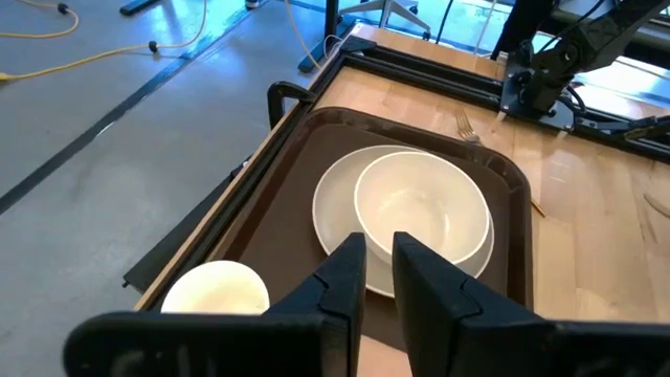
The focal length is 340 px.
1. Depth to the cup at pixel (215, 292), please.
about 298 mm
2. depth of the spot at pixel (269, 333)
about 35 mm
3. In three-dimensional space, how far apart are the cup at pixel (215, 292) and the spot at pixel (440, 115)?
about 473 mm
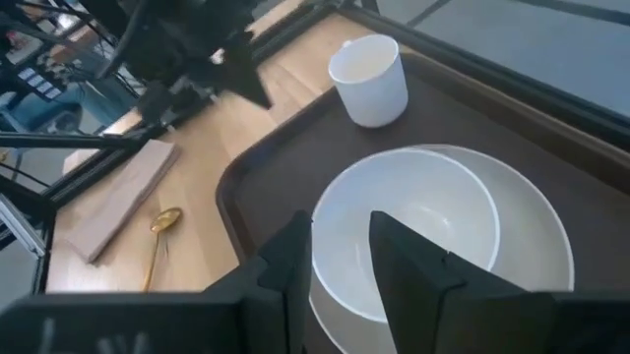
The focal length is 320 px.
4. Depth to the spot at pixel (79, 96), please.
about 1931 mm
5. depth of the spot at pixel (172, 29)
about 265 mm
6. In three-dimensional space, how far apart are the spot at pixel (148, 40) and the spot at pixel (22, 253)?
about 595 mm
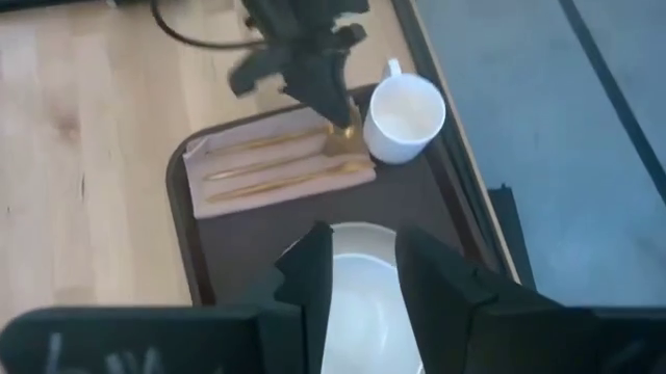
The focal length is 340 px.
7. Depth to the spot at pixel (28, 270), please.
about 393 mm
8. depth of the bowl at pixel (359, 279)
about 374 mm
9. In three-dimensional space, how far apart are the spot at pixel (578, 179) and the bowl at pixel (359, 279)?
about 1441 mm
